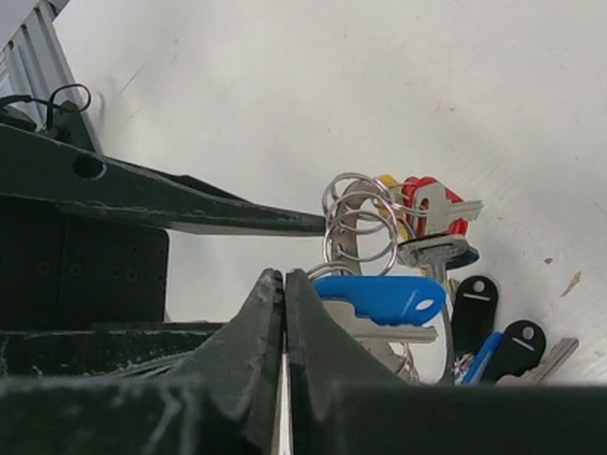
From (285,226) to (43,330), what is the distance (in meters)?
0.08

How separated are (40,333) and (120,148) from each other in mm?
396

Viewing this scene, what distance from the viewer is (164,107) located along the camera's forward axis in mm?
513

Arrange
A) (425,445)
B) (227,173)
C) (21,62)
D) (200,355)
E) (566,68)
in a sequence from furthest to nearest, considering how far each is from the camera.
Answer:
(21,62) > (227,173) > (566,68) > (200,355) > (425,445)

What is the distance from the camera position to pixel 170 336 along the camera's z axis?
170 mm

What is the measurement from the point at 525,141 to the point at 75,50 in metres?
0.52

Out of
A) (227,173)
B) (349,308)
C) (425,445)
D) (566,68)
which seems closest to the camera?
(425,445)

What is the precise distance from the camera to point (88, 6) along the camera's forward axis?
2.108 feet

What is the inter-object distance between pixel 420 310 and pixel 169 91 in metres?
0.41

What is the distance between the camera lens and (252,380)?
78 mm

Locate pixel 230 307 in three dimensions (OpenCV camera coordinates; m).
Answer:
(-0.052, 0.057, 0.406)

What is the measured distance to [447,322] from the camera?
1.028ft

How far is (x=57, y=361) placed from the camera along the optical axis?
0.16 metres

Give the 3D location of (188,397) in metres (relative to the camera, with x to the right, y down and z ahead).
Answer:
(-0.007, 0.010, 0.034)

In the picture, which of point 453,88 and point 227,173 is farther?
point 227,173

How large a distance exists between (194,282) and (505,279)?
228 millimetres

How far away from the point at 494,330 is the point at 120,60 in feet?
1.49

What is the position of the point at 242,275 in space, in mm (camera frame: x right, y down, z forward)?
(-44, 34, 408)

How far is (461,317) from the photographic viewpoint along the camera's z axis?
31.2cm

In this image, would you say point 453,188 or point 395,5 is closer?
point 453,188

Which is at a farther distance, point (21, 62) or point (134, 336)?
point (21, 62)

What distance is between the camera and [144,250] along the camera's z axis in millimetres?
212

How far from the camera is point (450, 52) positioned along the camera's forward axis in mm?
364
